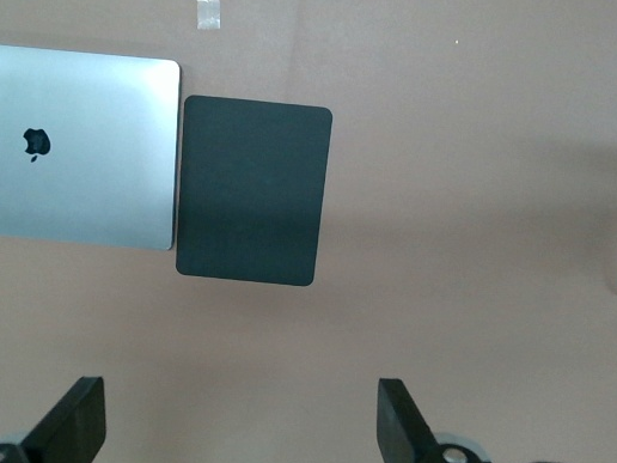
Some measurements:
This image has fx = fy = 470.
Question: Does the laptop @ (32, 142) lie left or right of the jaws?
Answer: left

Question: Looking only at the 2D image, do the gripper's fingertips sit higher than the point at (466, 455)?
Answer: yes

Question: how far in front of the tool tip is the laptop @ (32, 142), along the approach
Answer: 352 mm

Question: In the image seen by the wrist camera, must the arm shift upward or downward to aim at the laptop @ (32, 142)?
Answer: up

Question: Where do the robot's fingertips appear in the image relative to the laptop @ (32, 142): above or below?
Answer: below

